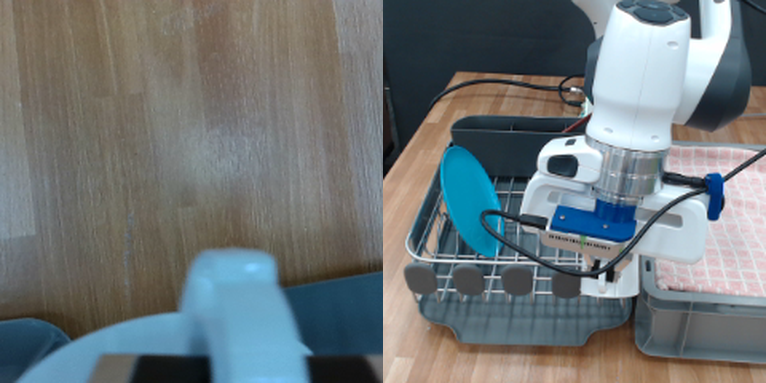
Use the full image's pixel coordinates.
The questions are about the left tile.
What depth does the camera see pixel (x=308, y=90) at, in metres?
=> 0.229 metres
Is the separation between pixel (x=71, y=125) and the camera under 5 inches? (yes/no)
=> no
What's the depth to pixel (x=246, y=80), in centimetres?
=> 22.8 centimetres
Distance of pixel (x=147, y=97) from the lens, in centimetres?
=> 22.6 centimetres
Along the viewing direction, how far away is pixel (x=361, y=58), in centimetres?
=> 23.0 centimetres
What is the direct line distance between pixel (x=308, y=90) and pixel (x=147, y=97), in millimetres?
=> 76 millimetres
